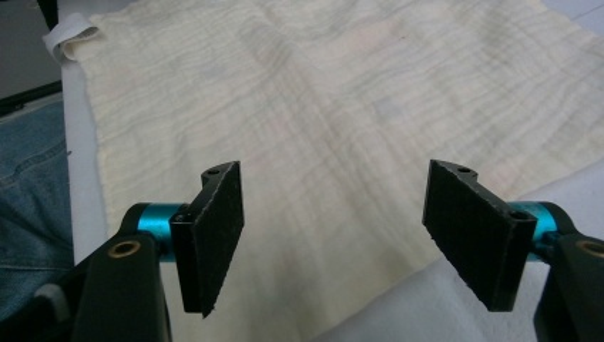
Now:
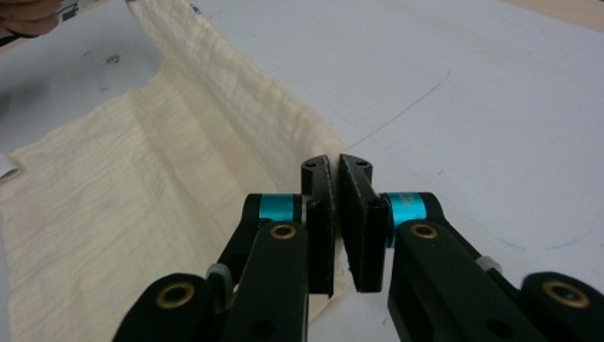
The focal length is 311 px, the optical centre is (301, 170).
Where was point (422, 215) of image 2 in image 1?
on the gripper
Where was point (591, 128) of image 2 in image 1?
out of view
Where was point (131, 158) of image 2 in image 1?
[237, 32]
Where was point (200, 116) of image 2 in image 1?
[317, 0]
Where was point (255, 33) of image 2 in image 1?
out of view
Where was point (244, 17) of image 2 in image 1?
out of view
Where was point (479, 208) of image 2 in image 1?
out of view
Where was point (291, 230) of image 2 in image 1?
on the gripper
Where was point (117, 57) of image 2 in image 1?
out of view
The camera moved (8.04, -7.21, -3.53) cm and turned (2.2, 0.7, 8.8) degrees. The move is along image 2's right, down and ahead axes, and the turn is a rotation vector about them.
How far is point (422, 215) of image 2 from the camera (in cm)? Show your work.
Same point in image 1: it moves with the camera, so can't triangulate
Depth by eye ≈ 7.8 cm
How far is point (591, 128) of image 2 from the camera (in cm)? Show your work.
Same point in image 1: out of view, so can't triangulate
Depth by eye ≈ 19.8 cm
